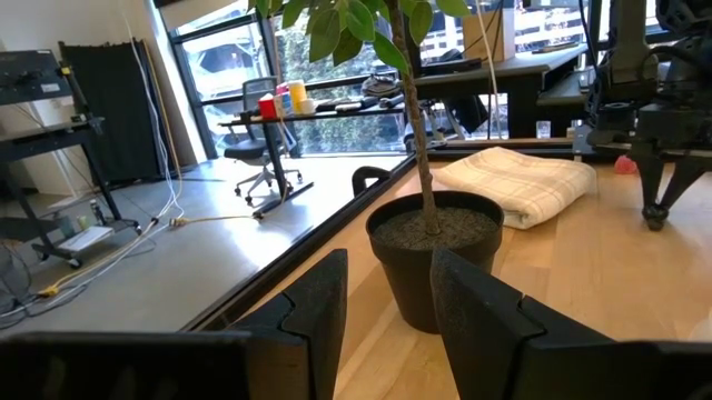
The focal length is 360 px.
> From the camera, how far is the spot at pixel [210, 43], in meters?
4.10 metres
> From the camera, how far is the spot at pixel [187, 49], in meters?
4.22 metres
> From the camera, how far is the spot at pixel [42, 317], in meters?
2.02 metres
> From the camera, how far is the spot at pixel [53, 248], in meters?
2.56 metres
